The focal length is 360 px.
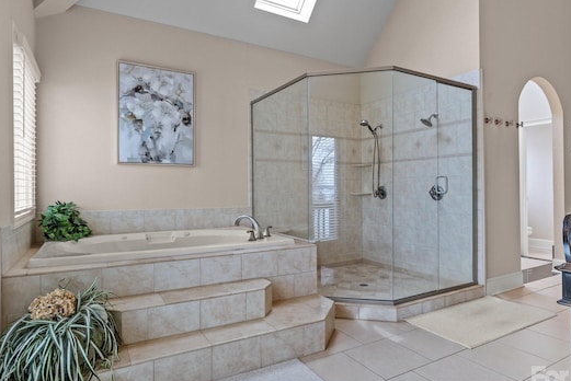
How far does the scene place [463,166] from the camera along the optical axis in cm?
347

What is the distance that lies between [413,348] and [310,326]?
2.31 ft

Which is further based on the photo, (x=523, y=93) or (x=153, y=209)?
(x=523, y=93)

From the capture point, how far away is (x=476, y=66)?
135 inches

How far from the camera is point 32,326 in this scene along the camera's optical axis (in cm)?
172

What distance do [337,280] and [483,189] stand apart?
168cm

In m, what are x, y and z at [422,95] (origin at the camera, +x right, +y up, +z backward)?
(1.37, 0.95, -3.55)

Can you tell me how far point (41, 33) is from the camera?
3.01m

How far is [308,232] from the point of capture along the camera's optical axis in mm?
3341

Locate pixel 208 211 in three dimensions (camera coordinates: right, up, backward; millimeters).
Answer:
(-787, -222, -3692)

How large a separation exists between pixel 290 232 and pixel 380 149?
4.44 feet

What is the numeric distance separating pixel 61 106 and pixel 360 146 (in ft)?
9.47

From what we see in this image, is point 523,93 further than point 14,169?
Yes

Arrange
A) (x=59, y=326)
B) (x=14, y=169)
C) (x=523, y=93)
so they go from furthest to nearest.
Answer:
(x=523, y=93) > (x=14, y=169) > (x=59, y=326)

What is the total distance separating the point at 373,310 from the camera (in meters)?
2.81

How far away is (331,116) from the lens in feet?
12.8

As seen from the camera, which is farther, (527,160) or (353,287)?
(527,160)

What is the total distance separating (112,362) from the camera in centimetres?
178

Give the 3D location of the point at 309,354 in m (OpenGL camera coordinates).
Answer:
(0.16, -1.05, -2.25)

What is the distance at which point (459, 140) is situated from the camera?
11.5 feet

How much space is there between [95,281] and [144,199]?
1.38m

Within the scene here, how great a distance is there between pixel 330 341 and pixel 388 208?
5.39 ft

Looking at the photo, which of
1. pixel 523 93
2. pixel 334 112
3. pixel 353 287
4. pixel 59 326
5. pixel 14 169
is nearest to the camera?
pixel 59 326
